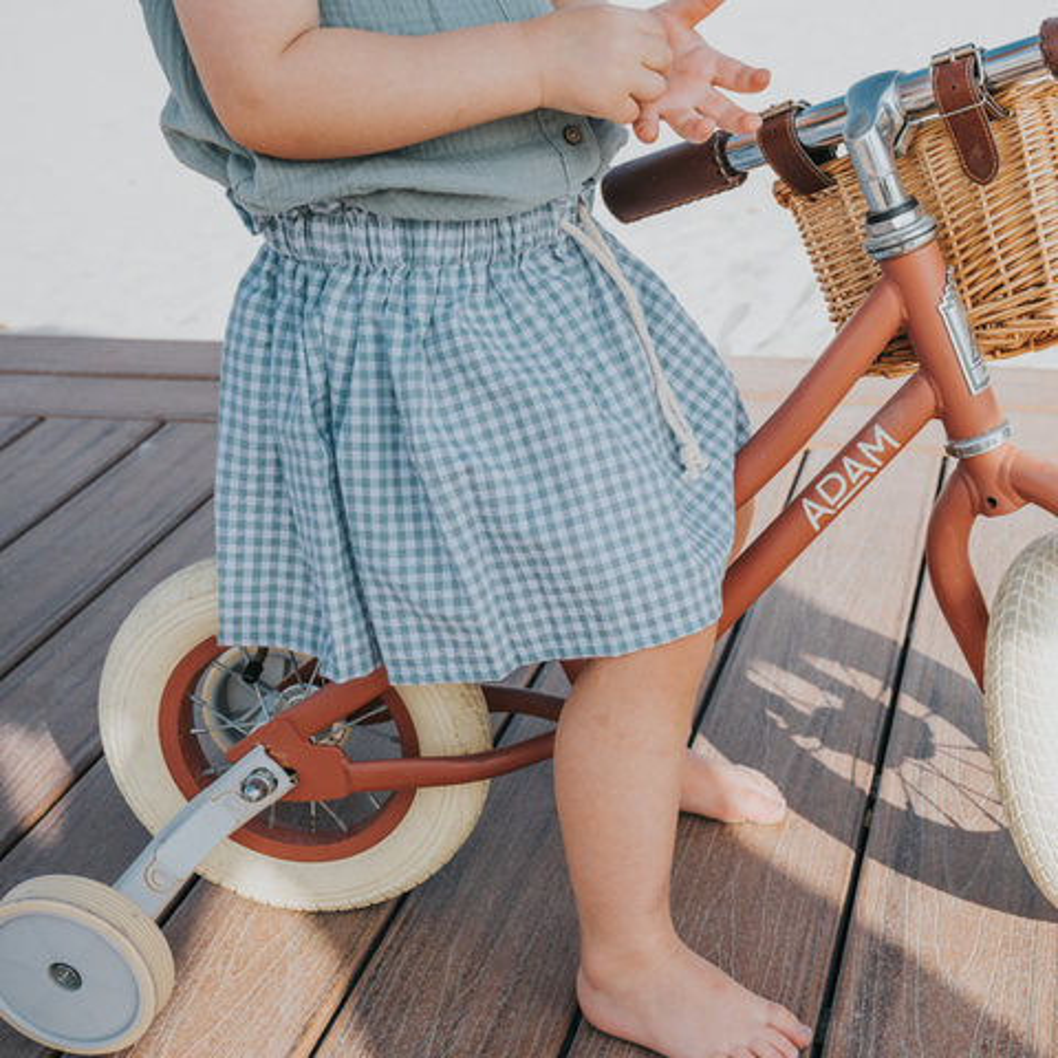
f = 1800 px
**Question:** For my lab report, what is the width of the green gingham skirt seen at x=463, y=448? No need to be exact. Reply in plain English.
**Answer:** It measures about 333 mm.

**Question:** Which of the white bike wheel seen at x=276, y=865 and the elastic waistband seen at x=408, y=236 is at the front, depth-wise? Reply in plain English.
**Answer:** The elastic waistband is closer.

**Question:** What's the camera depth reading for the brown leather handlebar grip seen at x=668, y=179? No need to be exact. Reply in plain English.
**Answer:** It's roughly 1209 mm from the lens.

